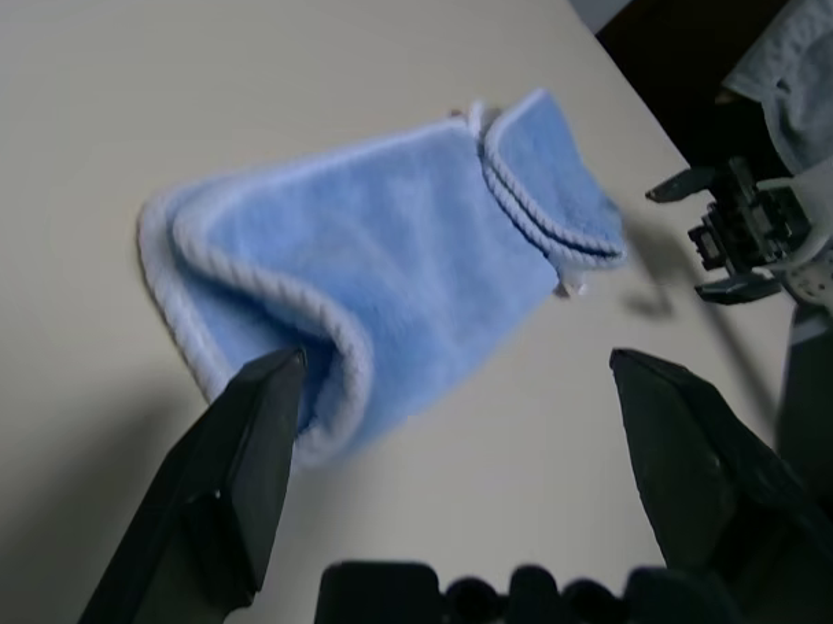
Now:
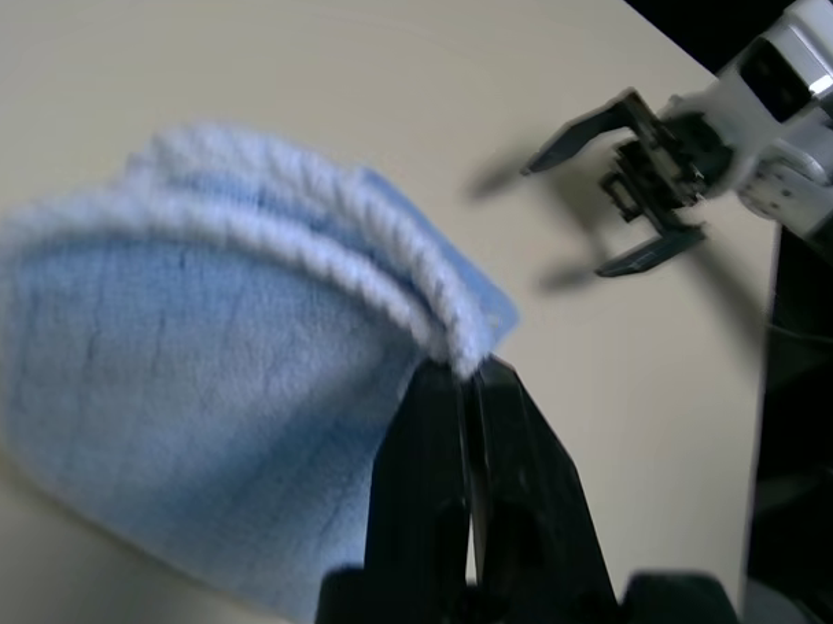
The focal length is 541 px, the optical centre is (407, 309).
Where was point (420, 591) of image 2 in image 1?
on the gripper
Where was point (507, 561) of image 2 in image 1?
on the gripper
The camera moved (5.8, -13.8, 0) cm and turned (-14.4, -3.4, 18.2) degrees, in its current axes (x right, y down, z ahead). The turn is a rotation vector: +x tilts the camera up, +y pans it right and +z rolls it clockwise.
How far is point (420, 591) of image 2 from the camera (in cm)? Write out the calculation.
In image 1: it moves with the camera, so can't triangulate
Estimated depth ≈ 6.0 cm
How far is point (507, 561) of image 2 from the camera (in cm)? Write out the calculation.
In image 1: it moves with the camera, so can't triangulate
Estimated depth ≈ 7.7 cm
